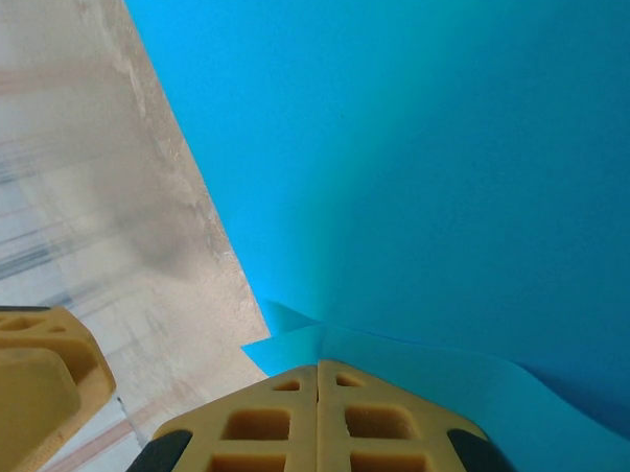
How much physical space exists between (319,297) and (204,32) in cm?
5.5

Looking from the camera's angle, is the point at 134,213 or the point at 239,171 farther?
the point at 134,213

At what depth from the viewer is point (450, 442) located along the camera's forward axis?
0.198 ft

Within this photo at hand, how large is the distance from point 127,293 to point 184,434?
194mm

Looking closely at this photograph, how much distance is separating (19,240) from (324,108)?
1.961 ft

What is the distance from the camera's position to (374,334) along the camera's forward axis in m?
0.074

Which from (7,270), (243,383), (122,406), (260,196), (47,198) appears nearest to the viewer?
(260,196)

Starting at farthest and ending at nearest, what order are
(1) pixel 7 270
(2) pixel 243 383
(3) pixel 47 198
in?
(1) pixel 7 270
(3) pixel 47 198
(2) pixel 243 383

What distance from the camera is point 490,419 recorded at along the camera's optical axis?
0.196 ft

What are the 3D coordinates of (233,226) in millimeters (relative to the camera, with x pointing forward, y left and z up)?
(99, 20, 2)

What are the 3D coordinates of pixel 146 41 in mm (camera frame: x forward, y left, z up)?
(95, 39, 45)

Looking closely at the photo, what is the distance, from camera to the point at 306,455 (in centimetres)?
5.8

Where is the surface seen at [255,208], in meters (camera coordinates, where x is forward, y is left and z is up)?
(0.088, 0.013, 0.006)

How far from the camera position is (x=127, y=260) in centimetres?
20.1

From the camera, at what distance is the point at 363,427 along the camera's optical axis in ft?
0.240

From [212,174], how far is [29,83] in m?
0.179

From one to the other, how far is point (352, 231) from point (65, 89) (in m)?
0.155

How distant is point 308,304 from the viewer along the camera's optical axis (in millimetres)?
88

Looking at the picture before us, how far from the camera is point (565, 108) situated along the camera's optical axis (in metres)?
0.038

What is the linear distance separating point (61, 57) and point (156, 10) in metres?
0.092

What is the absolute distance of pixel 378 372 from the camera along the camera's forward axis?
3.07 inches

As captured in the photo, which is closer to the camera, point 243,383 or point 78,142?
point 243,383

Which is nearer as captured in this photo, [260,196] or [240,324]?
[260,196]
